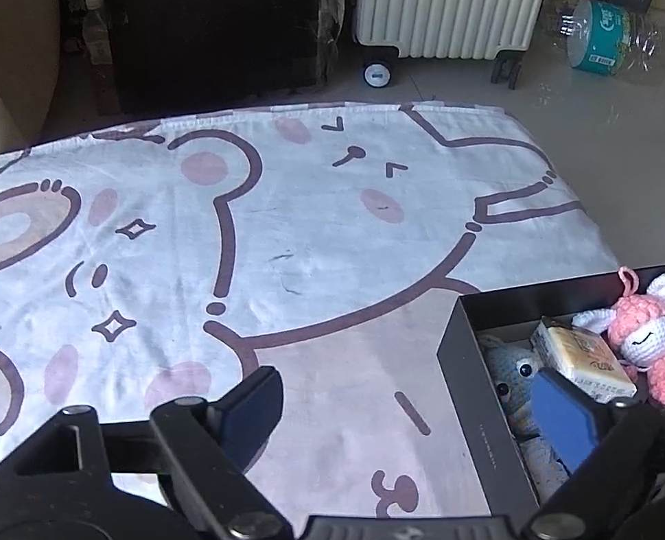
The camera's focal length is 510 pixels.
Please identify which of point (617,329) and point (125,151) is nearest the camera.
Point (617,329)
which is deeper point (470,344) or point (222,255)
Point (222,255)
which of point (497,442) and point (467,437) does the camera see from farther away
Point (467,437)
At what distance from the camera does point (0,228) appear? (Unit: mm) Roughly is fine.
~437 mm
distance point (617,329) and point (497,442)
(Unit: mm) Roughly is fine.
~151 mm
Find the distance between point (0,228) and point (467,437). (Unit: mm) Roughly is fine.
~465 mm
